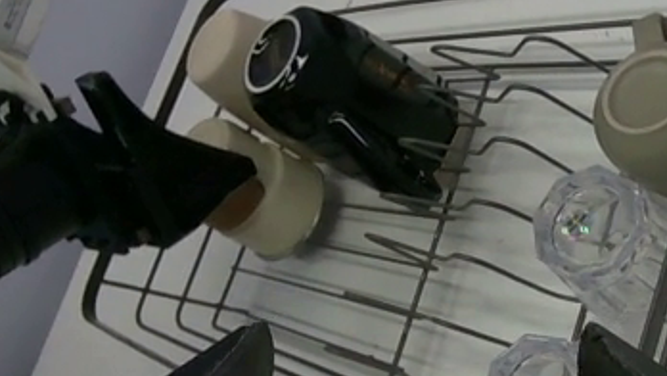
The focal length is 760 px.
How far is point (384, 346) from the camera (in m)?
0.46
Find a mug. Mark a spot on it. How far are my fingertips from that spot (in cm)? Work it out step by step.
Where the fingertips would meet: pixel (422, 314), depth ≈ 14.9 cm
Mug: pixel (334, 87), depth ≈ 39.8 cm
Ahead = object depth − fingertip depth = 39.8 − 14.9 = 24.9 cm
Right of the fingertips ≈ -4.9 cm
Down from the fingertips ≈ -9.0 cm
Straight-line distance = √(ahead² + right² + down²) = √(24.9² + (-4.9)² + (-9.0)²) = 26.9 cm
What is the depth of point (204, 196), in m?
0.42
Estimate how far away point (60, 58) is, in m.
0.80
